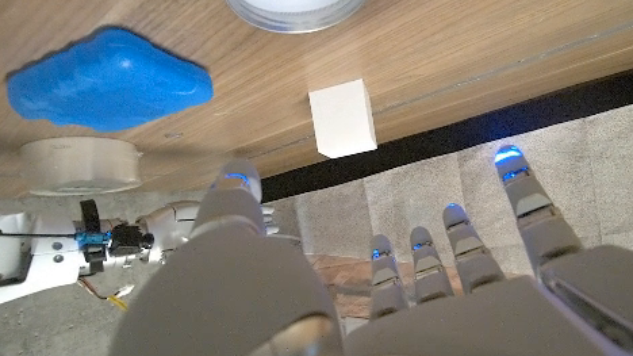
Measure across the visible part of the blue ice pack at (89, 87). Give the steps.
Real span ≈ 12.8 cm
Edges: (17, 111), (178, 58)
Apparent span = √((178 − 17)² + (111 − 58)²) = 169 px
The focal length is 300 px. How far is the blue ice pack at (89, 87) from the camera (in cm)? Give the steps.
Depth = focal length × real span ÷ apparent span = 300 × 12.8 ÷ 169 = 22.7 cm
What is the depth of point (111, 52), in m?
0.193
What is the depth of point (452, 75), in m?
0.384
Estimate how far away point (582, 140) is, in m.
0.520
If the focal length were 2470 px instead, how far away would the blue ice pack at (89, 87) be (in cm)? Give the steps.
Depth = focal length × real span ÷ apparent span = 2470 × 12.8 ÷ 169 = 187.1 cm
